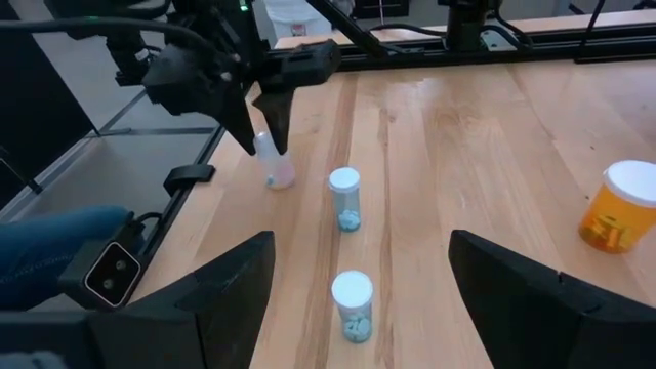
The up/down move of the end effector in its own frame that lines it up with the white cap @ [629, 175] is 2 cm down.
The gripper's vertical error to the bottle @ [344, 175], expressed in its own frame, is 4 cm down.
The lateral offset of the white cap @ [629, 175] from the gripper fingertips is 21 cm to the right.
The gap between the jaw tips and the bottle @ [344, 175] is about 18 cm.
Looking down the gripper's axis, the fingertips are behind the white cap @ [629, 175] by 14 cm.
